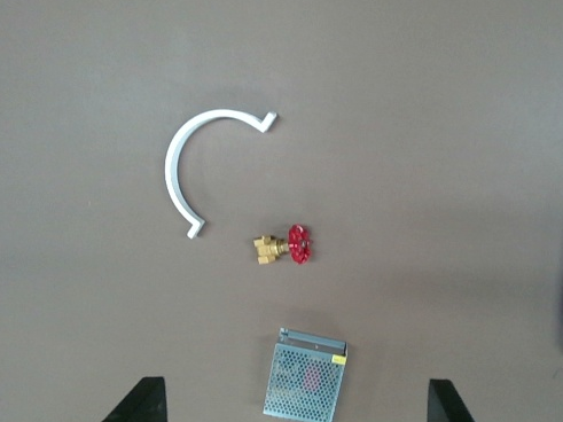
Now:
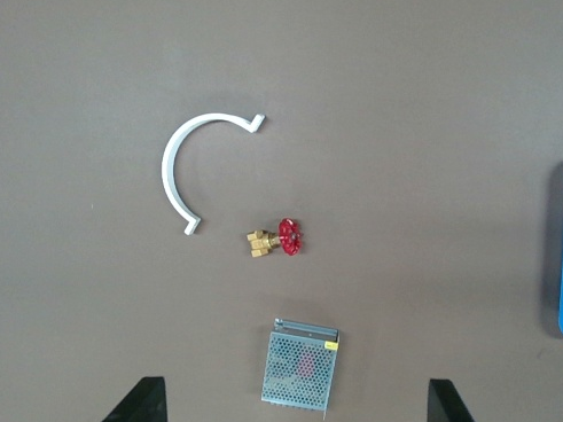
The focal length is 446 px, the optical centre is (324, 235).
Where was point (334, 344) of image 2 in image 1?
[341, 358]
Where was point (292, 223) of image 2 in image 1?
[303, 229]
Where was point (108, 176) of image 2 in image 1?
[107, 172]
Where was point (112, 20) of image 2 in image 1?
[116, 4]
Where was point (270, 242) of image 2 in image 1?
[278, 249]
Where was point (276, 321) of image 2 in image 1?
[282, 331]
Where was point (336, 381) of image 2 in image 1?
[342, 395]
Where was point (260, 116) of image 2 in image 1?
[272, 114]
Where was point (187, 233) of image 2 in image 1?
[190, 236]
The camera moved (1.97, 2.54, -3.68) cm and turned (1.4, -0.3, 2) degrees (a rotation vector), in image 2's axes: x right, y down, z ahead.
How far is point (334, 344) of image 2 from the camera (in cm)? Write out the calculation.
Match in image 1: (341, 358)
Lens distortion: small
With the camera's turn undone = (341, 358) rotated by (-1.4, 0.3, -2) degrees = (348, 369)
Disparity in y = 369 - 344 = 25 px
Pixels from centre = 369 - 235 = 134 px
Depth = (focal length * move down - pixels from centre * move ahead) / disparity = (446 * 2.54 - 134 * (-3.68)) / 25 = (1132.84 - (-493.12)) / 25 = 1625.96 / 25 = 65.0 cm
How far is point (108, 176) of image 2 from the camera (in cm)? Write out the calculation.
Match in image 1: (107, 172)
Lens distortion: small
With the camera's turn undone = (107, 172) rotated by (-1.4, 0.3, -2) degrees = (109, 191)
Disparity in y = 191 - 176 = 15 px
Pixels from centre = 191 - 235 = -44 px
Depth = (focal length * move down - pixels from centre * move ahead) / disparity = (446 * 2.54 - (-44) * (-3.68)) / 15 = (1132.84 - 161.92) / 15 = 970.92 / 15 = 64.7 cm
